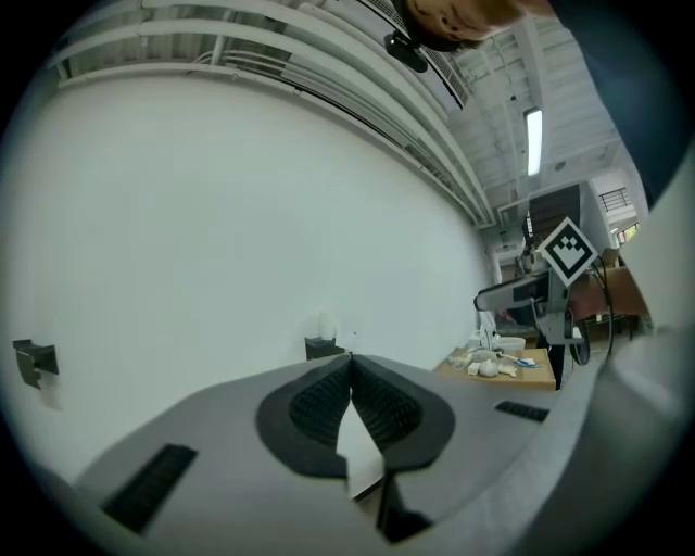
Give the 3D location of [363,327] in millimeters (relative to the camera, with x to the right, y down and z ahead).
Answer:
(63, 221, 695)

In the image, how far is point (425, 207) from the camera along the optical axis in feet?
4.411

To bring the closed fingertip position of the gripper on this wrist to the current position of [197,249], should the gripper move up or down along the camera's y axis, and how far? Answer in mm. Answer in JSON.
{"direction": "up", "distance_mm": 136}

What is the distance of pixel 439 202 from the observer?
1.636 m

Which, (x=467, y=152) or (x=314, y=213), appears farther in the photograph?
(x=467, y=152)

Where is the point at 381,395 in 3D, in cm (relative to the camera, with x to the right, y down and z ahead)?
(1.8, 6.3, 7.5)

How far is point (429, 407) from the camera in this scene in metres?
0.050

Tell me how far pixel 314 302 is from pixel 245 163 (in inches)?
24.12

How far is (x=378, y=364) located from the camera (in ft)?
0.303

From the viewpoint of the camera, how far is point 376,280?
31.22 inches

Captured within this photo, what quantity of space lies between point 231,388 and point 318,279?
22.06 inches

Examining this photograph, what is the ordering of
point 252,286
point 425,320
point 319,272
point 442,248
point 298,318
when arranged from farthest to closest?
1. point 442,248
2. point 425,320
3. point 319,272
4. point 298,318
5. point 252,286

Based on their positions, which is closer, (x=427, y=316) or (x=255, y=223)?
(x=255, y=223)

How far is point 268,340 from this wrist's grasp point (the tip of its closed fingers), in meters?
0.464

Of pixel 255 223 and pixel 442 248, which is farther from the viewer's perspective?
pixel 442 248

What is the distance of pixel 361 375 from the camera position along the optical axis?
0.094 m

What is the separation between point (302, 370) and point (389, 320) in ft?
2.528

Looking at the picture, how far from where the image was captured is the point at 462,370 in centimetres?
85.2

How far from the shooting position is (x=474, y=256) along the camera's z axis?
219.6 centimetres

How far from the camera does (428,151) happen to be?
124.1 centimetres

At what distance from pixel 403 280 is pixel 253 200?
837 millimetres

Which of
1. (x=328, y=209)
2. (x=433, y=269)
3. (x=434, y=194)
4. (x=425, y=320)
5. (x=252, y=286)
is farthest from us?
(x=434, y=194)

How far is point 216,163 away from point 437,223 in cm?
168.6

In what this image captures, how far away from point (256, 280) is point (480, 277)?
3.061 metres

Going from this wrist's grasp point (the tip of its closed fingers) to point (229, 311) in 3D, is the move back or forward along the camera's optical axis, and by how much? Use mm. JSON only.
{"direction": "forward", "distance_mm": 306}

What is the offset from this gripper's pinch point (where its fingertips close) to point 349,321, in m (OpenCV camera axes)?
(-0.006, 0.131, 0.547)

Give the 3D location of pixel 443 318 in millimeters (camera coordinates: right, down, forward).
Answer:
(755, 334, 1179)
